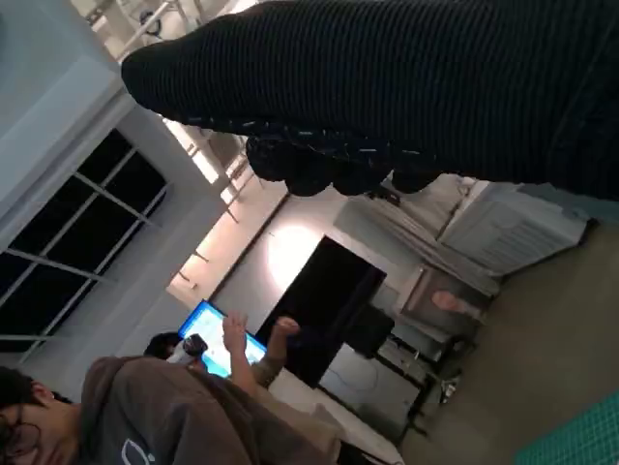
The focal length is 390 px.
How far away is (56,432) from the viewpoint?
2.122 feet

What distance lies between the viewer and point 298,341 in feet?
12.559

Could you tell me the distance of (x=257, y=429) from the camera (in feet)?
2.154

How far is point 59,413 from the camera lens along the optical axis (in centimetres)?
67.3

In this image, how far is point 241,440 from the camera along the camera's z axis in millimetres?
623
